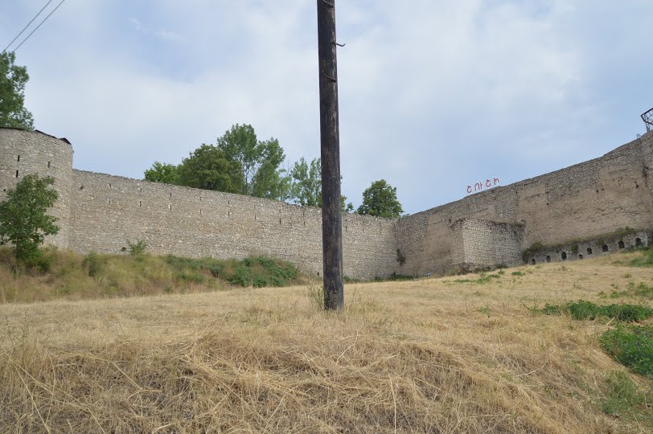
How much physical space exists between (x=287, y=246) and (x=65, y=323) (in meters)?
21.3

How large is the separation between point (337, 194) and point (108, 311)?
396 centimetres

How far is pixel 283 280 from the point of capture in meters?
24.0

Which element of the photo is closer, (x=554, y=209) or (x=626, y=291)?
(x=626, y=291)

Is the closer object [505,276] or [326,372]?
[326,372]

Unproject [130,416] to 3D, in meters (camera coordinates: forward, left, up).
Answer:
(3.23, 1.27, -1.30)

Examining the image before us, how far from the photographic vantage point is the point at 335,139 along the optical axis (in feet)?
23.0

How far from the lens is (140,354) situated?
13.0ft

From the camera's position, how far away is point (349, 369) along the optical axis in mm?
4099

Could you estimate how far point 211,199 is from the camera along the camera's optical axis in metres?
25.3

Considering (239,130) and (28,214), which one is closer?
(28,214)

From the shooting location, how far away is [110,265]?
18966mm

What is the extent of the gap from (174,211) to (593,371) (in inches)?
845

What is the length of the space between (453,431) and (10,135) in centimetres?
2027

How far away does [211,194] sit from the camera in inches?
999

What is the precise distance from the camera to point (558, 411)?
12.7 ft

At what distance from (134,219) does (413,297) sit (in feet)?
51.5

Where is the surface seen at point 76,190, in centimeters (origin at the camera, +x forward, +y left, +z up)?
(2128, 1041, 111)

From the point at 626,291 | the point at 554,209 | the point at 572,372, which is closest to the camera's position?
the point at 572,372

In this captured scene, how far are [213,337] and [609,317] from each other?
6.85 metres

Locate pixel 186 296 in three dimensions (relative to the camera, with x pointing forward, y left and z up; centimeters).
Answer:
(1086, 303, -175)

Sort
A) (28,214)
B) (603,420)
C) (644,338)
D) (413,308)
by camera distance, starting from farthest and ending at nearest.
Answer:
(28,214) > (413,308) > (644,338) > (603,420)

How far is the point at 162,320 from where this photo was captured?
21.0 ft
